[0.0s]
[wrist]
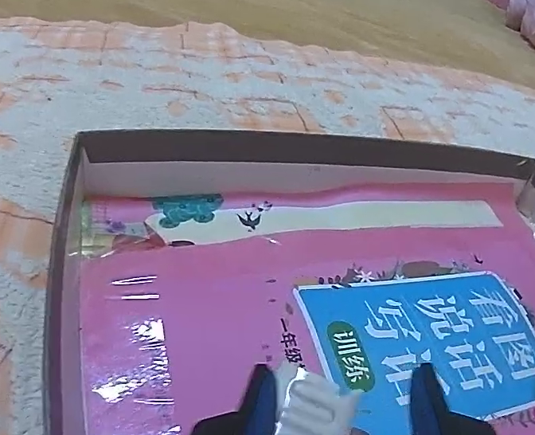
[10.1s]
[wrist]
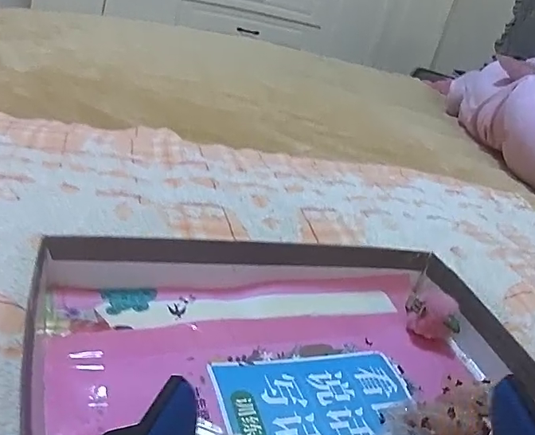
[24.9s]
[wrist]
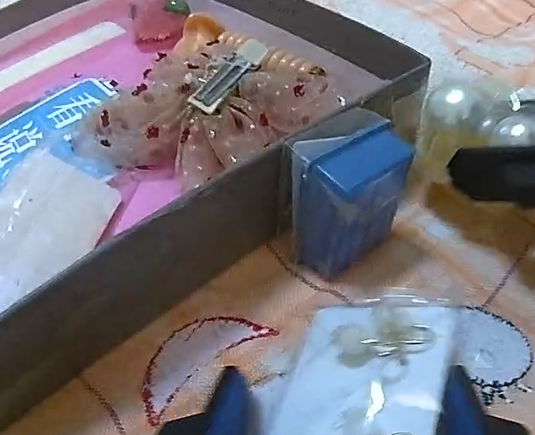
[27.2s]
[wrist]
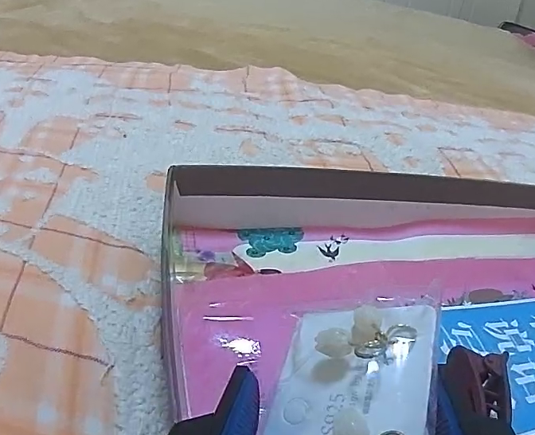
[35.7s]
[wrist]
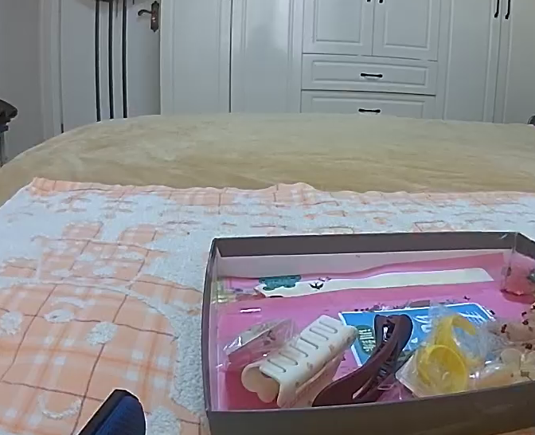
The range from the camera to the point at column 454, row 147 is 116.6cm.
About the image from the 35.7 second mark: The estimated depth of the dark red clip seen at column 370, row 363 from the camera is 26.3cm.
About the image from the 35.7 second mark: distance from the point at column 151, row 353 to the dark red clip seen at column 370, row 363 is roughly 15.2cm
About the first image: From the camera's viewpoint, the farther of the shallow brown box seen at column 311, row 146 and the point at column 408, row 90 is the point at column 408, row 90.
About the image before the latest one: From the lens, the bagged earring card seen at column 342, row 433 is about 10.0cm away.
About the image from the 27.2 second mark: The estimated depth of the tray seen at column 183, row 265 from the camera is 24.3cm.
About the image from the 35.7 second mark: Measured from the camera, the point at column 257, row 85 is 269.9cm away.
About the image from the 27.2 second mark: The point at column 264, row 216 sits 27.4cm from the camera.
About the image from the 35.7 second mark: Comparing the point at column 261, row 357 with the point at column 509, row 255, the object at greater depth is the point at column 509, row 255.
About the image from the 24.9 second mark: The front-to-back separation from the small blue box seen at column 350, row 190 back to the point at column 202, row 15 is 10.7cm.
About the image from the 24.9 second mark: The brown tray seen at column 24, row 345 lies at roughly 10.6cm from the camera.
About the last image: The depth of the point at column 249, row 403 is 25.3cm.
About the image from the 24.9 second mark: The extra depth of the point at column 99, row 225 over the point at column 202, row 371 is 3.3cm.
